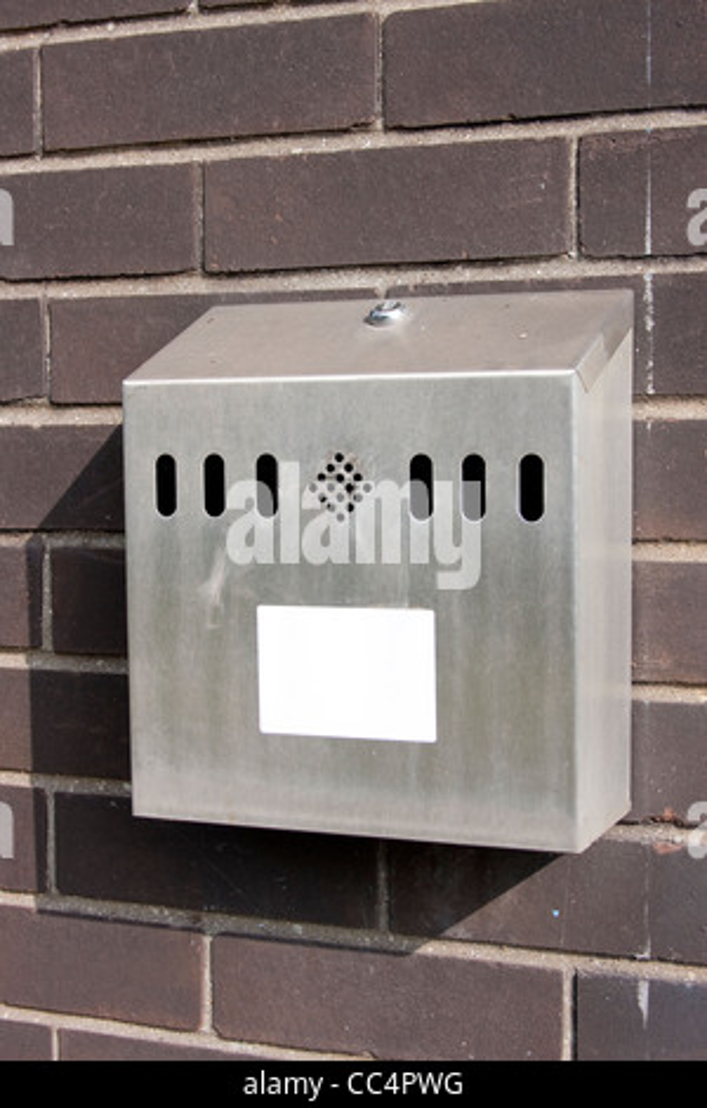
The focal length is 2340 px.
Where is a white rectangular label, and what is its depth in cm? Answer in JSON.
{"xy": [347, 673], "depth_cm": 130.7}
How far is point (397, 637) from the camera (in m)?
1.293
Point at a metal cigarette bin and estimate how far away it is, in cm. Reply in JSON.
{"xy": [385, 569], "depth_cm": 129.1}
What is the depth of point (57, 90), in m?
1.509
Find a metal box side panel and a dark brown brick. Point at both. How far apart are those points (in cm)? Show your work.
Metal box side panel: at (604, 597), depth ~ 131.5 cm
Dark brown brick: at (385, 206), depth ~ 143.0 cm
Gap in the image plane ~ 26.6 cm
Depth gap = 143.0 - 131.5 = 11.5 cm
Distance = sqrt(gap in the image plane**2 + depth gap**2) = sqrt(26.6**2 + 11.5**2) = 29.0 cm
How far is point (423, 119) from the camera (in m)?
1.419
